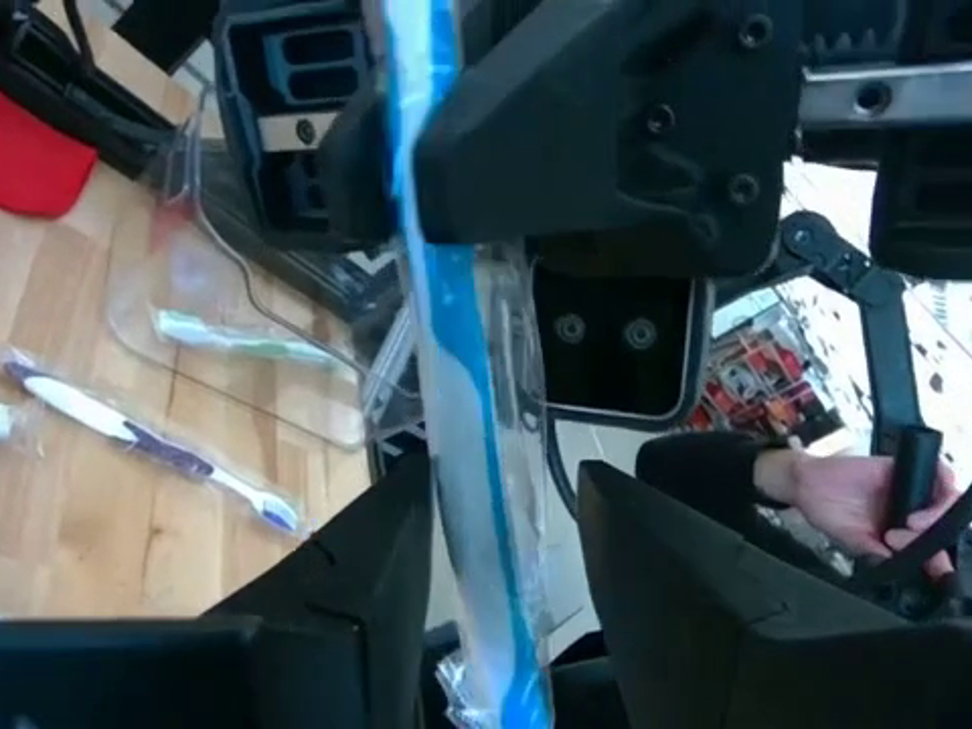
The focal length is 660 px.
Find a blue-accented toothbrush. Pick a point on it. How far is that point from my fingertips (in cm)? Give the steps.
Where the fingertips would meet: pixel (507, 484), depth ≈ 11.0 cm
Blue-accented toothbrush: pixel (57, 393), depth ≈ 32.7 cm
Ahead = object depth - fingertip depth = 32.7 - 11.0 = 21.7 cm
Right of the fingertips ≈ -20.5 cm
Down from the fingertips ≈ -0.7 cm
Total distance = √(ahead² + right² + down²) = √(21.7² + (-20.5)² + (-0.7)²) = 29.9 cm
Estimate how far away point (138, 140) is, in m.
0.463
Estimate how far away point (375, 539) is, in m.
0.075
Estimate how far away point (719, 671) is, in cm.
6.2
